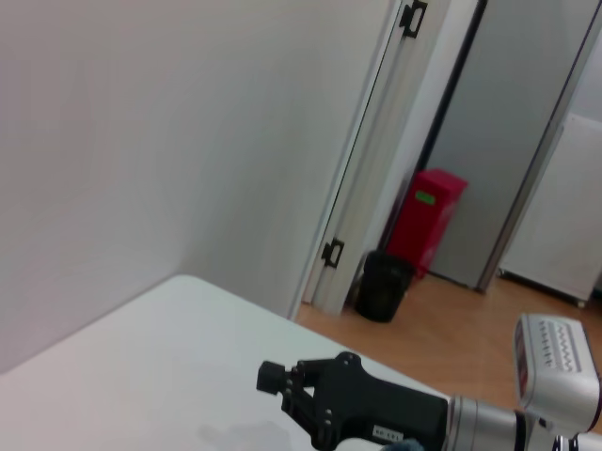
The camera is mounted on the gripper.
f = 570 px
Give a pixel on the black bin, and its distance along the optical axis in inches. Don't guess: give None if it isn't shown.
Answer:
(383, 285), 92.9 inches
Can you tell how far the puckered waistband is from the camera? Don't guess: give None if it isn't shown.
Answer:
None
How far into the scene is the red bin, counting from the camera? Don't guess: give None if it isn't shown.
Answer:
Approx. 106.0 inches
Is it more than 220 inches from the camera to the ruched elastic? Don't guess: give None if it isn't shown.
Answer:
None
